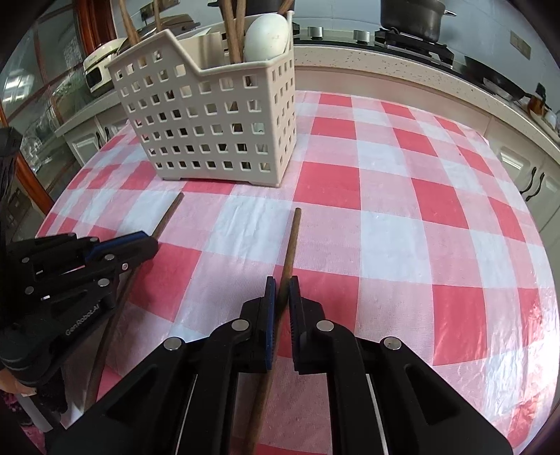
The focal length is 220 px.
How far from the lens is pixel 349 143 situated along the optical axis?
0.738 ft

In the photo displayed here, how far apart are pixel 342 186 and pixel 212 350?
164mm

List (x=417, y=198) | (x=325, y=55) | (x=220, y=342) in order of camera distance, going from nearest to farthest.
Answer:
1. (x=220, y=342)
2. (x=417, y=198)
3. (x=325, y=55)

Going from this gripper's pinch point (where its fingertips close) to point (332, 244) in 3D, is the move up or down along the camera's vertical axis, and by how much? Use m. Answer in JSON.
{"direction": "up", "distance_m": 0.027}

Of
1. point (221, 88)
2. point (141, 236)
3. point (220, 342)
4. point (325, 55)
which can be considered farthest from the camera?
point (325, 55)

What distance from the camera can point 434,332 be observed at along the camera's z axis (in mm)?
102

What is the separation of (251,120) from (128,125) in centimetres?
47.2

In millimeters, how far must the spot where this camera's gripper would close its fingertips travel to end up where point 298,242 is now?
38

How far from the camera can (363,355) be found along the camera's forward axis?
63 mm

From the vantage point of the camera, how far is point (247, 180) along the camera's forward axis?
18.4 centimetres

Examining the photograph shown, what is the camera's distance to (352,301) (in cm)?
12.3

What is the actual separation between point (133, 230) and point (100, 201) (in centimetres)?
11.3

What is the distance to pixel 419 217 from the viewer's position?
156 mm

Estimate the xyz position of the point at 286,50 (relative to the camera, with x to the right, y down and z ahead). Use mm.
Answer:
(4, -136, 120)

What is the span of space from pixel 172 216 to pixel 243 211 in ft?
0.218

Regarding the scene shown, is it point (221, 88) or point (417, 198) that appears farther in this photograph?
point (417, 198)

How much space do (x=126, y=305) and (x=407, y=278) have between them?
0.680 ft

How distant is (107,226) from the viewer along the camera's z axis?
0.590ft

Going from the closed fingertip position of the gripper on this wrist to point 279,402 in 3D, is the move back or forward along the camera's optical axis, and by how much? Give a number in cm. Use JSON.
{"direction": "back", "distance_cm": 3.8}

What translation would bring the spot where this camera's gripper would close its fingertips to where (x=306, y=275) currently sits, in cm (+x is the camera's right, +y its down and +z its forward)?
(1.5, -0.8, 0.7)

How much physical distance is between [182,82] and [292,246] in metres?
0.143

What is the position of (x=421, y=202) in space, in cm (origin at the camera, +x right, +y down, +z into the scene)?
(12.8, -2.6, 16.6)

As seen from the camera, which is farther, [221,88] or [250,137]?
[250,137]

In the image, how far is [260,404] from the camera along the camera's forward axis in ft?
0.294

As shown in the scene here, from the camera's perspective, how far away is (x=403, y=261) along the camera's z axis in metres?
0.135

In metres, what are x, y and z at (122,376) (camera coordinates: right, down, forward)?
(-0.110, 0.100, 0.092)

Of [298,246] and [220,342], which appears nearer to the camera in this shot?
[220,342]
